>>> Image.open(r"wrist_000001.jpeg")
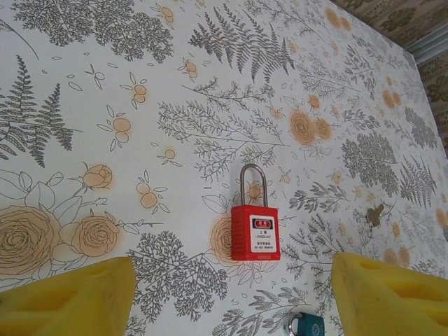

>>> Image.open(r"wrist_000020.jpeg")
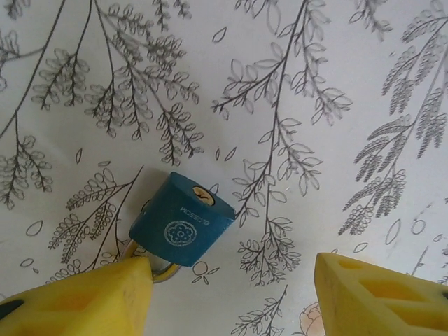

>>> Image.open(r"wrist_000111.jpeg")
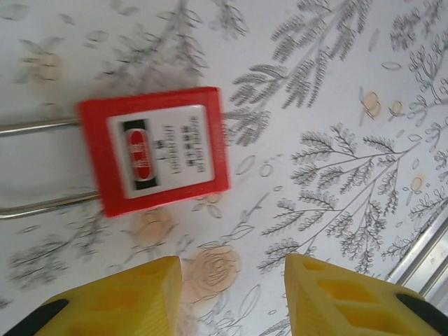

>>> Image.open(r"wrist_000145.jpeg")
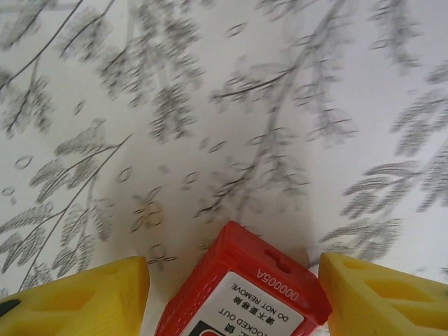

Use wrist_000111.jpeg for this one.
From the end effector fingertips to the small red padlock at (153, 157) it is 4.6 centimetres.
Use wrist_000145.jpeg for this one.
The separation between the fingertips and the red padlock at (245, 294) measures 1.4 centimetres.
